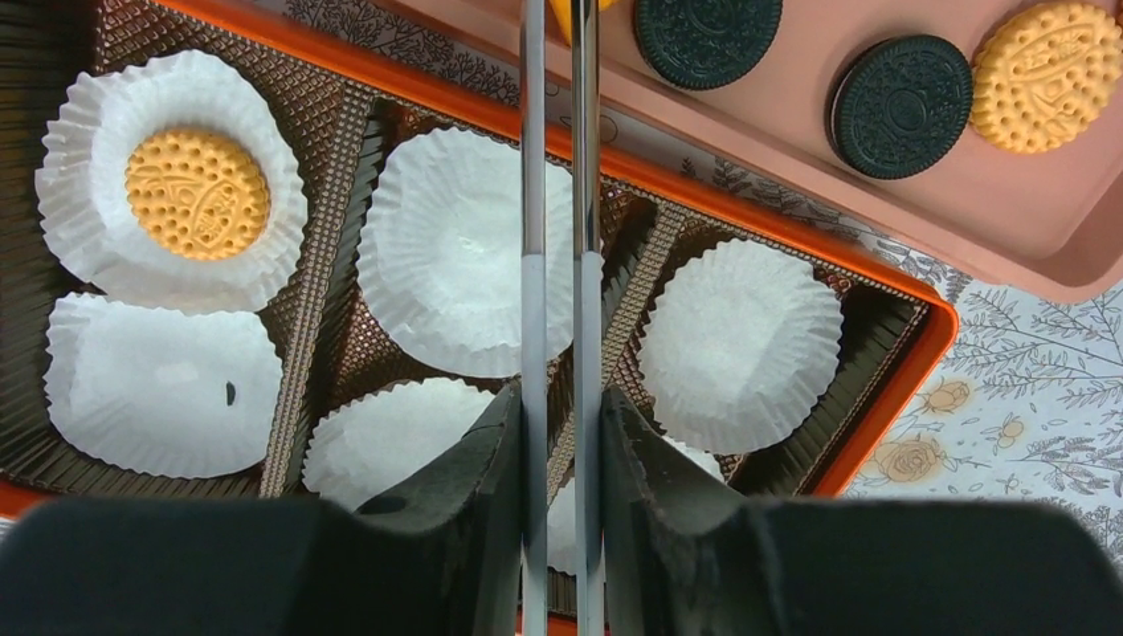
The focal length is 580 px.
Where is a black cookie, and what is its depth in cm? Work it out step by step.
Location: (703, 39)
Endpoints: (638, 45), (770, 45)
Size in the image = 770 - 638 = 132 px
Physical size ≈ 4.1 cm
Distance = focal length · physical size / size in the image = 580 · 4.1 / 132 = 18.0 cm
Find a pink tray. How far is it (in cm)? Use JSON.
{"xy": [1008, 212], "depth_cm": 22.0}
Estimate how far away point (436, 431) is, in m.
0.260
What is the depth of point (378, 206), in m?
0.208
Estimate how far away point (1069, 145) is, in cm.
21.1
